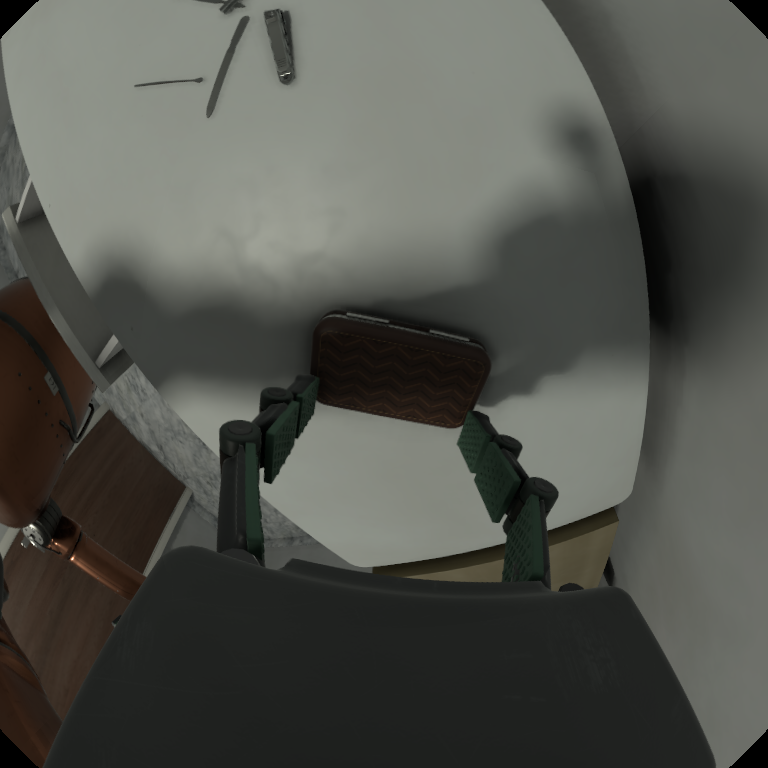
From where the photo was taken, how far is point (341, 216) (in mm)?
150

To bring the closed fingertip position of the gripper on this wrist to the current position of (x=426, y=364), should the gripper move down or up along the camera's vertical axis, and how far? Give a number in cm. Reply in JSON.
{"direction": "up", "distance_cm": 3.3}

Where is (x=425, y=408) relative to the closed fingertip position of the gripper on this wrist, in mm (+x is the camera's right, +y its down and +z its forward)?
(22, -7, 24)

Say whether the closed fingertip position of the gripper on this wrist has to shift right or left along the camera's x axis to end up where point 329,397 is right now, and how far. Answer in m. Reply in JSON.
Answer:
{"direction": "left", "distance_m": 0.038}

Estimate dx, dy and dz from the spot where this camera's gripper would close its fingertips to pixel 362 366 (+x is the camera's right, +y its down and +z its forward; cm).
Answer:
(-1.7, -3.2, 1.0)

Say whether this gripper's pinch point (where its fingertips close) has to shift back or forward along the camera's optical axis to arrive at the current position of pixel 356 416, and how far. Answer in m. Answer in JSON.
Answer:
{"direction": "forward", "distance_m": 0.063}

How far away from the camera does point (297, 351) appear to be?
0.664 ft

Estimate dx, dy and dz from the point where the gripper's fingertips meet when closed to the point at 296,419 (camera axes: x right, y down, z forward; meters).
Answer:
(-0.044, -0.006, -0.032)

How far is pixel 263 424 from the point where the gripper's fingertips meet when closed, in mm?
75

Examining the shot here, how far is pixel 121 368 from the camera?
36.0 centimetres

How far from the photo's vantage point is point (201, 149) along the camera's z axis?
124 mm

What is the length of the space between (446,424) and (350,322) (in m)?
0.090

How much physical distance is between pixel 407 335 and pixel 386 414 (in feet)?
0.184

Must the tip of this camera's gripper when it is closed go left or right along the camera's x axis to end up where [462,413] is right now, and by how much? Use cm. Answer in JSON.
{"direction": "right", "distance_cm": 4.6}

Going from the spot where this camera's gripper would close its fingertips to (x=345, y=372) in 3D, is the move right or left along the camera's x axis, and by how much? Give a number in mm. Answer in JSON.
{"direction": "left", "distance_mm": 27}

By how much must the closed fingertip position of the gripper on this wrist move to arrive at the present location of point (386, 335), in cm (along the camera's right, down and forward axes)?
(-0.3, -4.8, -0.2)

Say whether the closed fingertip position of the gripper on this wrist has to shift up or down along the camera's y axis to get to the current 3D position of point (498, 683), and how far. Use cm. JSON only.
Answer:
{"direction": "down", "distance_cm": 1.7}

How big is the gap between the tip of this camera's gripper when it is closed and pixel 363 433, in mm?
77

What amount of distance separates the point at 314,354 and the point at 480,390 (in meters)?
0.101

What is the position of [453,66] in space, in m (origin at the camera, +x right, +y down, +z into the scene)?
(0.035, -0.160, 0.095)
